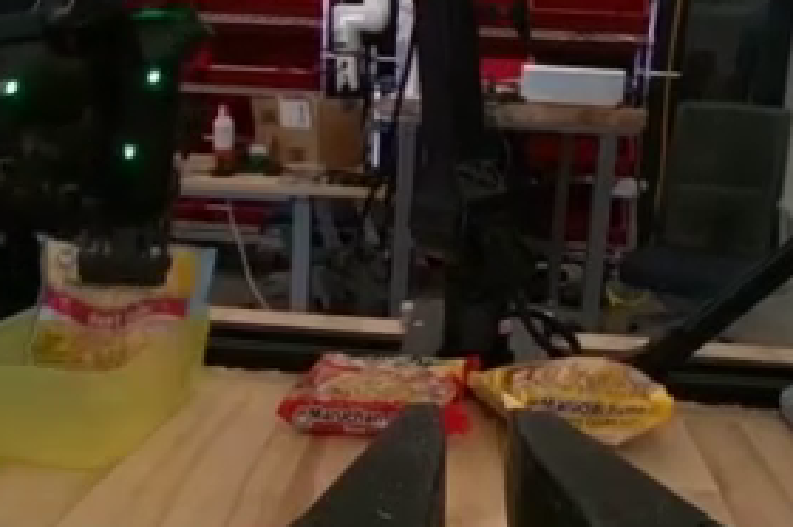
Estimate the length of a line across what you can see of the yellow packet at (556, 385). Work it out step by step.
Physical span ≈ 12.7 cm
Endpoints: (495, 368), (667, 418)
Span in pixels = sqrt((667 - 495)^2 + (418 - 368)^2) = 179 px
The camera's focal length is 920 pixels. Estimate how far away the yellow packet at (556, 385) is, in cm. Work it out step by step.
Distance from the camera = focal length * physical span / span in pixels = 920 * 12.7 / 179 = 65.3 cm
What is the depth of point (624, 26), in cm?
395.1
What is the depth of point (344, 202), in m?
2.918
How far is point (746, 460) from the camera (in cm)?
65.9
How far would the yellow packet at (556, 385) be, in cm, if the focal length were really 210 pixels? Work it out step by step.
Distance from the camera = focal length * physical span / span in pixels = 210 * 12.7 / 179 = 14.9 cm
